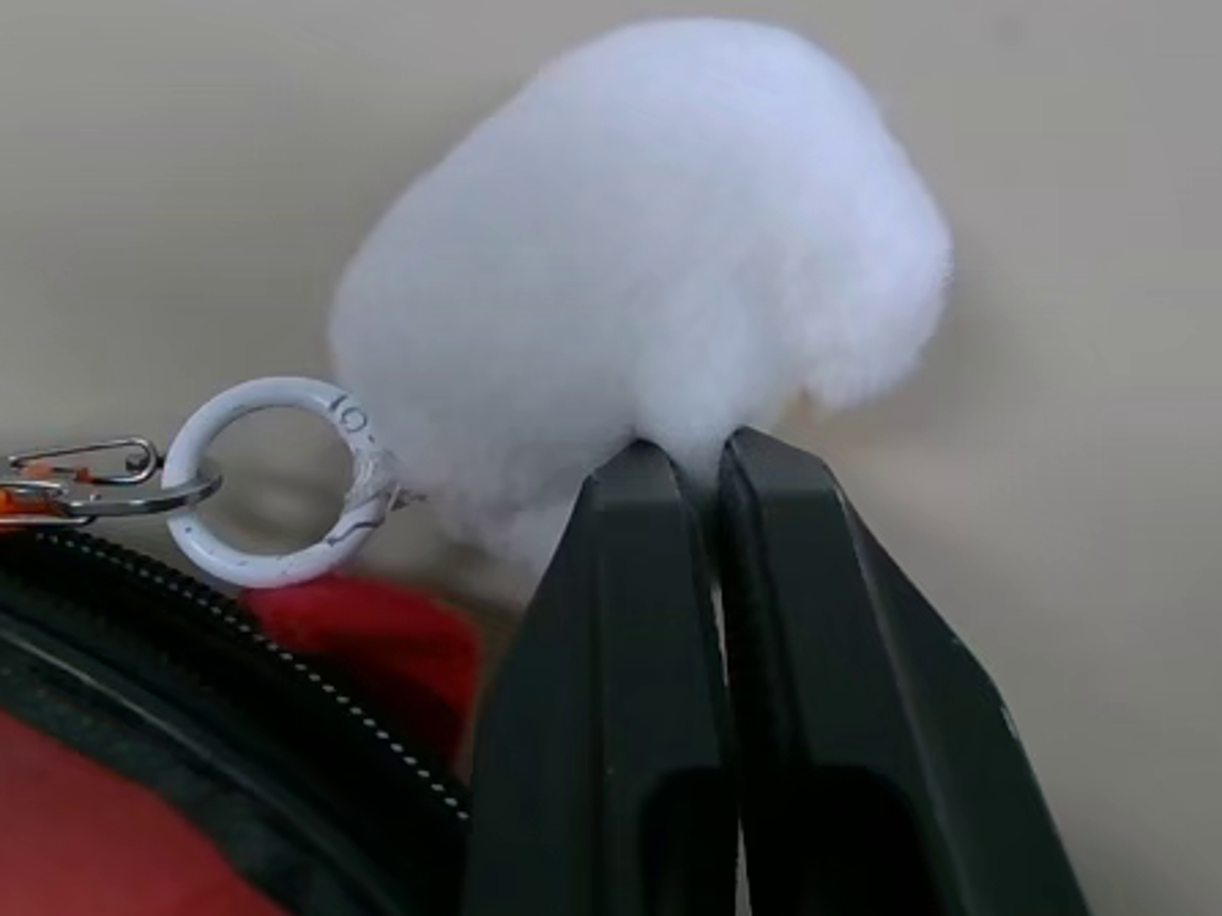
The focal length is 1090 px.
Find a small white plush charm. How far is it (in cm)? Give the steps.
Position in the image: (687, 236)
Edges: (367, 410), (890, 136)
Size in the image = √((890 - 367)² + (410 - 136)²) = 590 px
Physical size ≈ 5.6 cm
Depth = focal length · physical size / size in the image = 1090 · 5.6 / 590 = 10.3 cm
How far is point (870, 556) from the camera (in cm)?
7.1
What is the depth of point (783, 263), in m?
0.094
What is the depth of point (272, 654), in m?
0.097
